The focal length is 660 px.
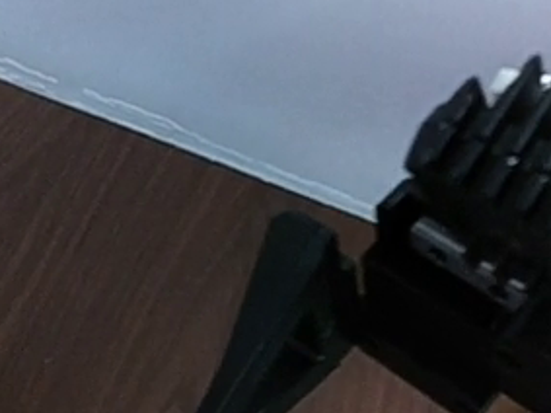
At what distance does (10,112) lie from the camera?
57.6cm

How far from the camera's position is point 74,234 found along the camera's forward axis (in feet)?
1.634

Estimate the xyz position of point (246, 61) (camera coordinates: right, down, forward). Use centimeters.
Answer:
(-2.9, -13.5, 60.6)

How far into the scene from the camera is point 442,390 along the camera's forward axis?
0.193 meters

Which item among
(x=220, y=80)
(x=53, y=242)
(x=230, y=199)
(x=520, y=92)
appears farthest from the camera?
(x=220, y=80)

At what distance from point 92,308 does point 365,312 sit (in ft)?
0.977

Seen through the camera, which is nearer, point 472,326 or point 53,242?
point 472,326

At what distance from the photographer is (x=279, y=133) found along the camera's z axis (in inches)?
25.39

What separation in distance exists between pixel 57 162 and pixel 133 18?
0.520 ft

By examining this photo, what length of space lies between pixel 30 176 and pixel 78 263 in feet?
0.333

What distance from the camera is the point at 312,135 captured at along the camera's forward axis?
639 mm

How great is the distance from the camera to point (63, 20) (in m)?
0.619

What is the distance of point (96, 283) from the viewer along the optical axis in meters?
0.471

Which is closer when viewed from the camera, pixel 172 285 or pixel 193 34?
pixel 172 285

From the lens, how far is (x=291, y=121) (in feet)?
2.082

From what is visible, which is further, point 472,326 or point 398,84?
point 398,84

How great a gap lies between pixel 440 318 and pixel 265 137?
0.483 metres

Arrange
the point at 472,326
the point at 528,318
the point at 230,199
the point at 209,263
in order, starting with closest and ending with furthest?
the point at 528,318, the point at 472,326, the point at 209,263, the point at 230,199

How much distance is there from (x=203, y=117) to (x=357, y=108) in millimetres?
155

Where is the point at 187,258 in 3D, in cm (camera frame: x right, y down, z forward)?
(-7.0, 4.0, 51.7)

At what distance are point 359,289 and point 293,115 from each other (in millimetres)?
444

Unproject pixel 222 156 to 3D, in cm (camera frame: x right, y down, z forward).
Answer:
(-5.1, -4.8, 63.0)

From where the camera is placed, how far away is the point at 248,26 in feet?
1.914
